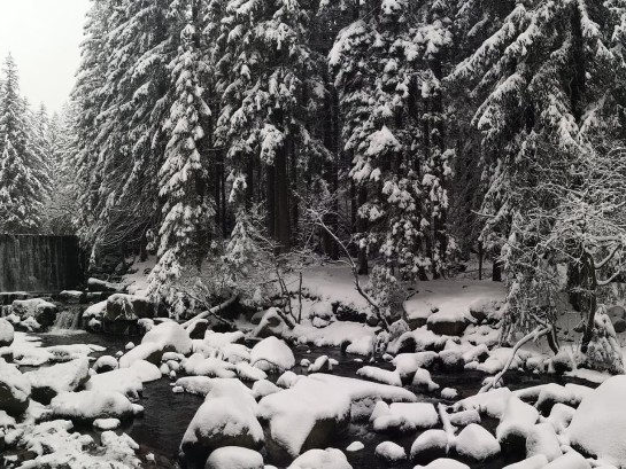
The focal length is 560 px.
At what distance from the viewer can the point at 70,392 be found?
1150 centimetres

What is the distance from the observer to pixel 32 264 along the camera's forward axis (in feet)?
104

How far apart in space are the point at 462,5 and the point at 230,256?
1202 cm

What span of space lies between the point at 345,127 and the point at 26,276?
19888 mm

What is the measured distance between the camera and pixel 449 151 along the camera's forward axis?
1867 centimetres

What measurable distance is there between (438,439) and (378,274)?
32.0ft

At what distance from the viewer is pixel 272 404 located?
987cm

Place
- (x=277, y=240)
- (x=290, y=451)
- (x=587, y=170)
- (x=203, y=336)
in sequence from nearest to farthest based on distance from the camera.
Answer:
1. (x=290, y=451)
2. (x=587, y=170)
3. (x=203, y=336)
4. (x=277, y=240)

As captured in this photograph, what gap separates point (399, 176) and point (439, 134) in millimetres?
2293

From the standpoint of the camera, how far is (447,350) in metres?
15.2

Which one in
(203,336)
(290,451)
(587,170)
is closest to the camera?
(290,451)

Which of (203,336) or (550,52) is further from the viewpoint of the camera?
(203,336)

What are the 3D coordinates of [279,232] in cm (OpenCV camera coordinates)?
(-129, -9, 2263)

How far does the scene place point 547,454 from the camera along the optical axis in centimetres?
814

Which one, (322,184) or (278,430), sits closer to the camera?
(278,430)

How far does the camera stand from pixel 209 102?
2355cm

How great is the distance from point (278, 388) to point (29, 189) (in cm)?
3599

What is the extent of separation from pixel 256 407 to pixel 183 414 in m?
2.15

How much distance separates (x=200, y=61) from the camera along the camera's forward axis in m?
21.5

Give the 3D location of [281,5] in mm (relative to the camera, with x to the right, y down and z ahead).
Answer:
(-1105, -8430, 20809)

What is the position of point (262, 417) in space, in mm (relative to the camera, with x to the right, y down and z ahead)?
(-856, 3176, 9828)

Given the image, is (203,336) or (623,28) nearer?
(623,28)

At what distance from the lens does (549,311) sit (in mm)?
14091
